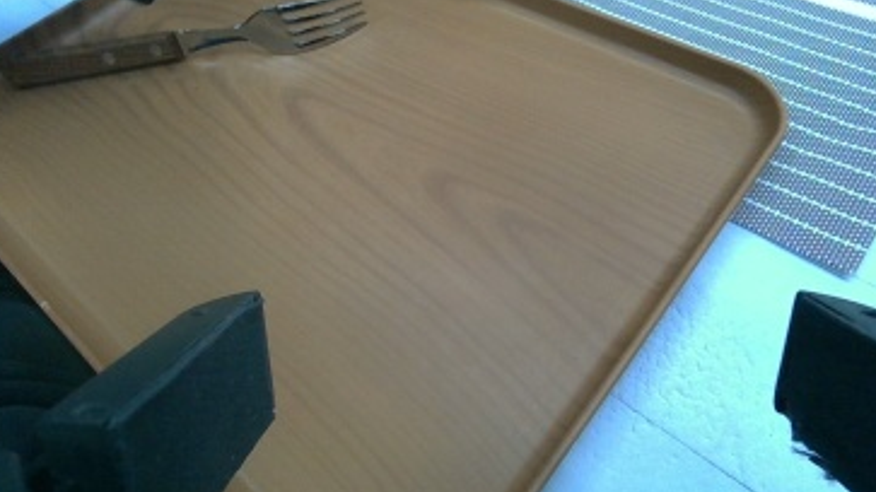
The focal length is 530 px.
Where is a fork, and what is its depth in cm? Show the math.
Location: (293, 27)
Opposite edges: (13, 82), (364, 14)
Apparent size = √((364 - 13)² + (82 - 14)²) = 358 px
Physical size ≈ 20.0 cm
Distance = focal length × physical size / apparent size = 530 × 20.0 / 358 = 29.6 cm
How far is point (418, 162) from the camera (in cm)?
23.5
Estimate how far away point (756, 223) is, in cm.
20.6
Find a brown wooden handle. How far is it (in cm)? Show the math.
Location: (54, 66)
Opposite edges: (4, 73), (178, 45)
Apparent size = √((178 - 4)² + (73 - 45)²) = 176 px
Physical size ≈ 10.0 cm
Distance = focal length × physical size / apparent size = 530 × 10.0 / 176 = 30.1 cm
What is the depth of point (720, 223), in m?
0.194
